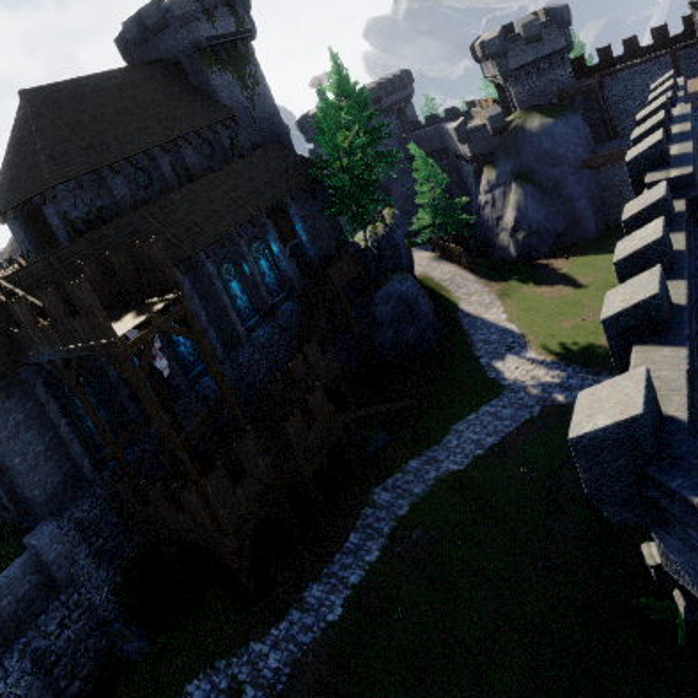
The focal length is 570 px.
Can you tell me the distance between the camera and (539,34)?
44.9 meters

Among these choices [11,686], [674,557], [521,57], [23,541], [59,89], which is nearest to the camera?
[674,557]

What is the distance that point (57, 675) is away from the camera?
67.6 feet

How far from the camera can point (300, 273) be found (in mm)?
40045

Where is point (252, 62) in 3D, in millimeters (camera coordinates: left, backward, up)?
(7104, -38797, 21278)

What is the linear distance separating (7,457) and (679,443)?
21775 millimetres

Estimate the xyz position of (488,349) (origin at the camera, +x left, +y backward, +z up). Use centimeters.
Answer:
(-866, -3789, 29)

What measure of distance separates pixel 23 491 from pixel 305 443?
11.4 m

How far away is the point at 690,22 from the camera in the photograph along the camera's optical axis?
44069 millimetres

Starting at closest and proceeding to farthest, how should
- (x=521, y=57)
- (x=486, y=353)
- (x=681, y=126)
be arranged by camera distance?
(x=681, y=126) → (x=486, y=353) → (x=521, y=57)

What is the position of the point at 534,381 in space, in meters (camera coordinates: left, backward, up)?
(-9.93, -33.14, -1.45)

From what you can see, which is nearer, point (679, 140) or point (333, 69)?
point (679, 140)

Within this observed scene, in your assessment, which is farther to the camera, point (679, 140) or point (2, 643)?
point (679, 140)

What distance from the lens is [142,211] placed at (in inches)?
1107

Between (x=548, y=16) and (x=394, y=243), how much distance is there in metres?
23.3

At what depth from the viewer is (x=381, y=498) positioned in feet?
85.3

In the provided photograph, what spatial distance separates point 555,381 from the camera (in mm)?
32445

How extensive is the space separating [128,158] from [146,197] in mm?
2389

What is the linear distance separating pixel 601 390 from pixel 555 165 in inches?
1597

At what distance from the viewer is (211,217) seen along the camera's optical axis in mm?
30614

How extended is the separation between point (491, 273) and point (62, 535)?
120 feet

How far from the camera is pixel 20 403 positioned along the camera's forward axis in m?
21.3
